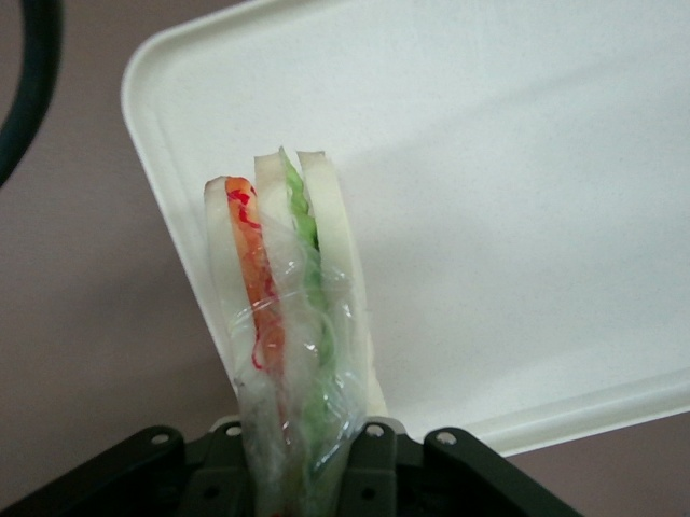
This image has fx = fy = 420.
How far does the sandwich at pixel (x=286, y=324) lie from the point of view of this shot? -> 11.8 centimeters
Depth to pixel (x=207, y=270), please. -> 22.4 centimeters
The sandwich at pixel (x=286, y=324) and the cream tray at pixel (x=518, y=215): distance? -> 15.1 centimeters
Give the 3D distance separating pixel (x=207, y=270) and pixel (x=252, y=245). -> 10.5 centimeters
